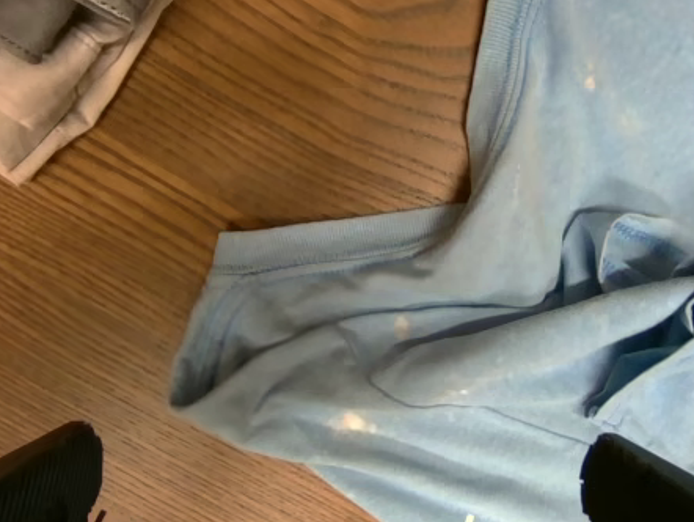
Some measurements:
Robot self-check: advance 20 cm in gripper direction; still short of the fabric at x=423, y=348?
no

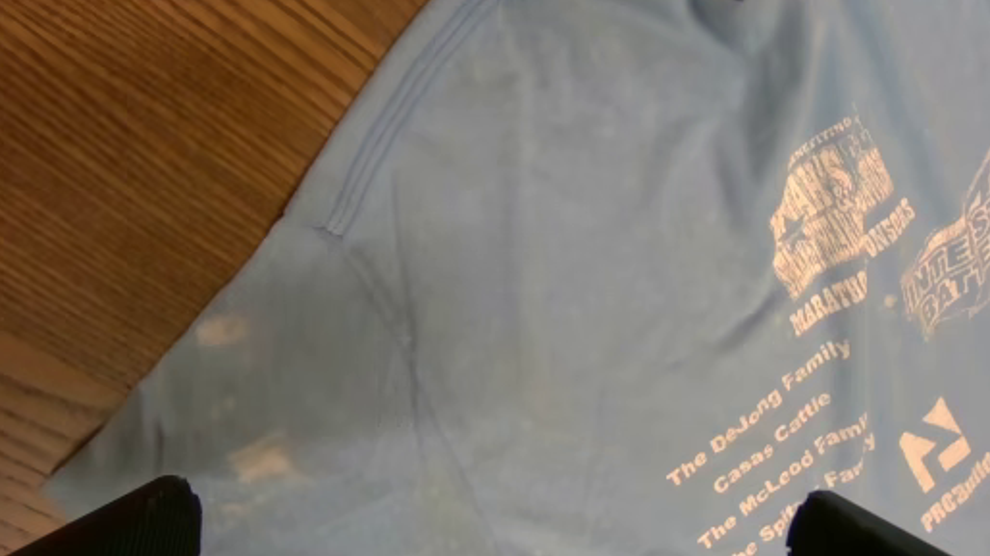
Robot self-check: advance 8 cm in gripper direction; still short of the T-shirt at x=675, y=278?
yes

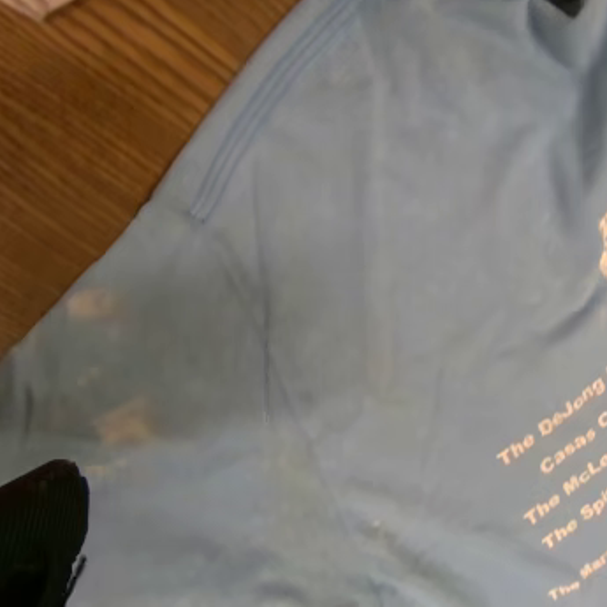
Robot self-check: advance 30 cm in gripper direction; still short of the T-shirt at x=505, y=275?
no

